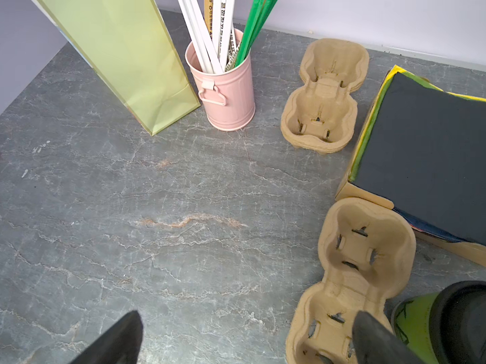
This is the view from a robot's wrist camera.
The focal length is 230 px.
Operator: To centre the brown pulp cup carrier located at (320, 112) by trimming the frame, which side should I trim, left or right?
Robot: left
Operator: A person stands in front of the camera, facing it. Which of their hands, right or left, is nearer to the brown pulp cup carrier located at (320, 112)?
Robot: left
